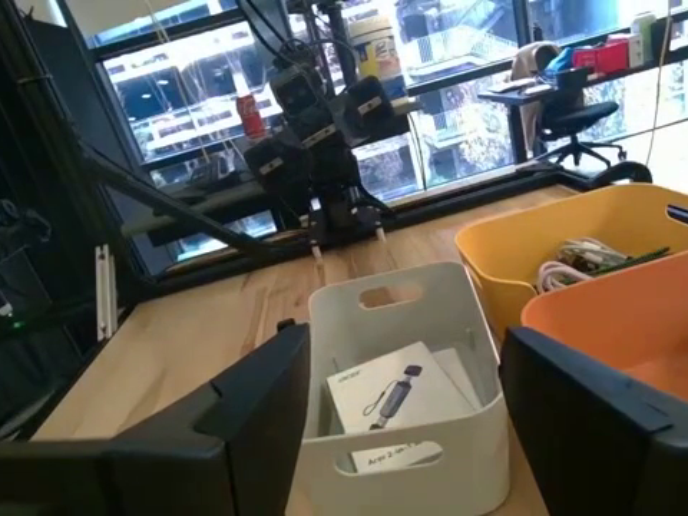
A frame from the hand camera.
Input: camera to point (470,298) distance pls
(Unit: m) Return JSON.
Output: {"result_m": 0.388}
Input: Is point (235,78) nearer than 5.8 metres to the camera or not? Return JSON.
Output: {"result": true}
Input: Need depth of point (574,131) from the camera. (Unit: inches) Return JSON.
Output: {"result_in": 121.6}
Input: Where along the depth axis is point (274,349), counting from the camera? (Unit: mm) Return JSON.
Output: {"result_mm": 90}
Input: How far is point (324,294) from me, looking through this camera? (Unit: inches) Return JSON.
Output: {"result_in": 16.4}
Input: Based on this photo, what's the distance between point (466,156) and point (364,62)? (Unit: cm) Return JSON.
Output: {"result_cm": 242.2}
